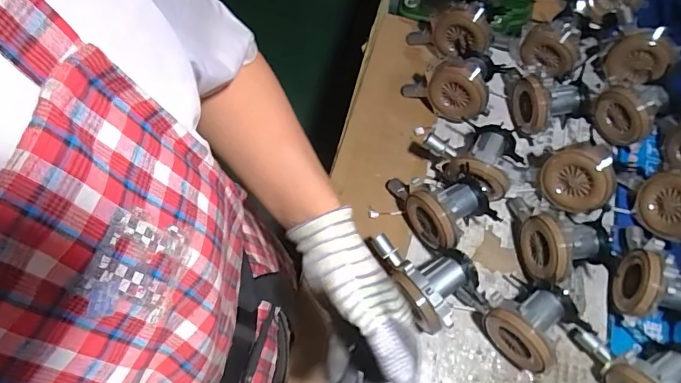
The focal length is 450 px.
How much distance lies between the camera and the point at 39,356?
17.6cm

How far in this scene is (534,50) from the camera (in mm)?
818

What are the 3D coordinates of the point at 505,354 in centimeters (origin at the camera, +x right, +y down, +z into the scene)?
(23.9, 23.6, 65.6)

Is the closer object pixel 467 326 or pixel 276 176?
pixel 276 176

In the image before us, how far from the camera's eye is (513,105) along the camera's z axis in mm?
805

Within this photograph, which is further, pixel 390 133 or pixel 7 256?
pixel 390 133

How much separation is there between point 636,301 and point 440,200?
12.24 inches

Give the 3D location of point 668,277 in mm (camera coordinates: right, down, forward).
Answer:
(435, 115, 603)

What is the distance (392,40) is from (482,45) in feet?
0.610

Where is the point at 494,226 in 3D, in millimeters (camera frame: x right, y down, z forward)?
(256, 59, 755)

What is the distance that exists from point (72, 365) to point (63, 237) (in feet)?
0.183

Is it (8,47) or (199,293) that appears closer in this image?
(8,47)

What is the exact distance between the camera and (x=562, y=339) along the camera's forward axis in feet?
2.239

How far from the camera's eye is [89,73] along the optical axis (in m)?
0.179

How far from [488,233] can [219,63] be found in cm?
56.1

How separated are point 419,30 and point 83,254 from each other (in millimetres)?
832

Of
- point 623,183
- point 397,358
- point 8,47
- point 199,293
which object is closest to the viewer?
point 8,47

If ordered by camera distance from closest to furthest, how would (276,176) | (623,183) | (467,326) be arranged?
(276,176)
(467,326)
(623,183)

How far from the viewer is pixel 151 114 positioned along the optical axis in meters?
0.207

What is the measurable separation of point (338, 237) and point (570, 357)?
0.508 m

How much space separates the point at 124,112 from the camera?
197 mm

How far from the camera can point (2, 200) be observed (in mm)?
157

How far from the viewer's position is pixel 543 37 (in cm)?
78.8
